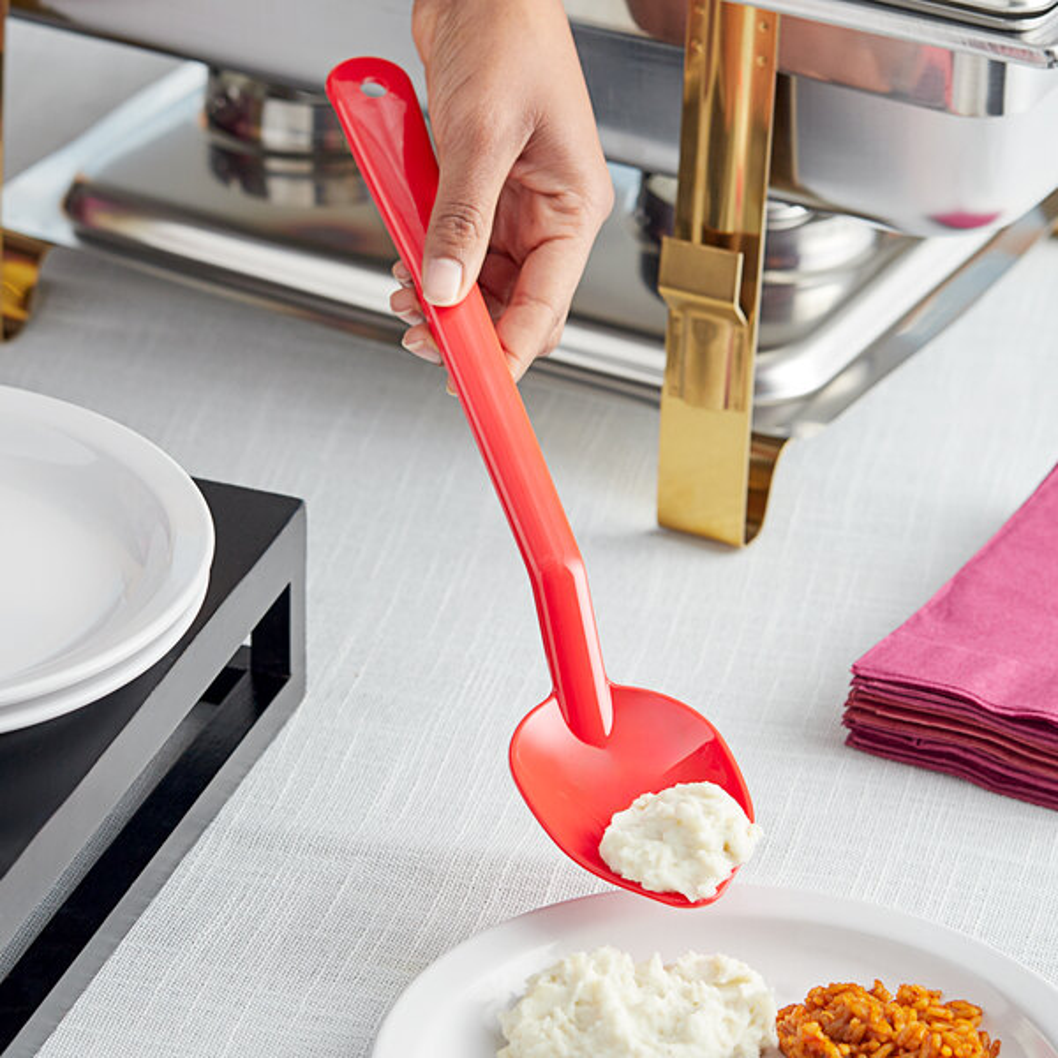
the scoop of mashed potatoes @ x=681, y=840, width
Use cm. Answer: About 5.3 cm, judging by the image.
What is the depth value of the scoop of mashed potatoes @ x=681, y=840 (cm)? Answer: 91.1 cm or so.
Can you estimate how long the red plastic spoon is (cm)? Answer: around 31.5 cm
